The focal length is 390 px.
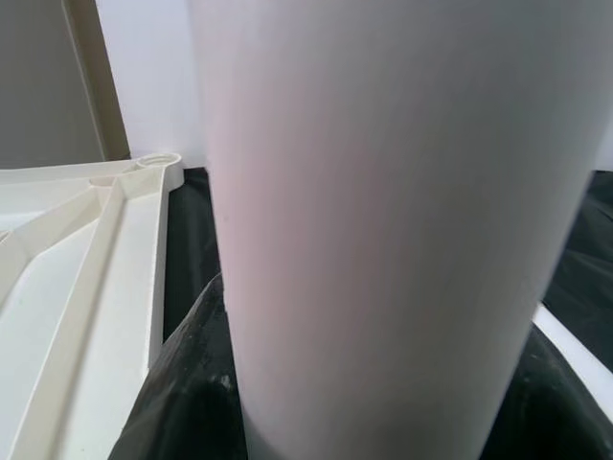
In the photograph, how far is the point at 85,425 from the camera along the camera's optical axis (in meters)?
0.224

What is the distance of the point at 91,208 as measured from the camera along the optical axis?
1.490ft

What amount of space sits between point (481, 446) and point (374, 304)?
0.117ft

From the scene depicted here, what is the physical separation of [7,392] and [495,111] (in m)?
0.337

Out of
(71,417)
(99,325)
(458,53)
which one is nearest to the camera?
(458,53)

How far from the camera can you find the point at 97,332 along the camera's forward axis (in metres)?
0.313

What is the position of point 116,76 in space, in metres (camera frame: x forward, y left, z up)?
(0.454, 0.226, 0.177)

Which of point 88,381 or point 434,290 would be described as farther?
point 88,381

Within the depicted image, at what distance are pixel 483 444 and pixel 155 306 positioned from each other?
30.8 centimetres

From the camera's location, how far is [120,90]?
46.1cm

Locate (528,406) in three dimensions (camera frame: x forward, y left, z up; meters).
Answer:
(0.062, -0.036, -0.029)

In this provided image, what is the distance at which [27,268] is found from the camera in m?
0.402

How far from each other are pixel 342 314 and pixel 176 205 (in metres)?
0.462

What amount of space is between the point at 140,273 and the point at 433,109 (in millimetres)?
400

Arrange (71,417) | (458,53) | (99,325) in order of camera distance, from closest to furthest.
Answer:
(458,53), (71,417), (99,325)

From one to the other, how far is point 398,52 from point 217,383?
5.1 cm

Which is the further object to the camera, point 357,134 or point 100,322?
point 100,322

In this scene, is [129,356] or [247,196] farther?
[129,356]

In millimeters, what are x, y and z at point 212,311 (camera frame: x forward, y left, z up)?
(69, 17, -15)

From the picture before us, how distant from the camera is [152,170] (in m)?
0.492

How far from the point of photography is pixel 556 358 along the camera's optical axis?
0.065 m

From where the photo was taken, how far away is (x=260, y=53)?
0.044 metres

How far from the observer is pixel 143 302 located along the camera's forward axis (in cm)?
34.4
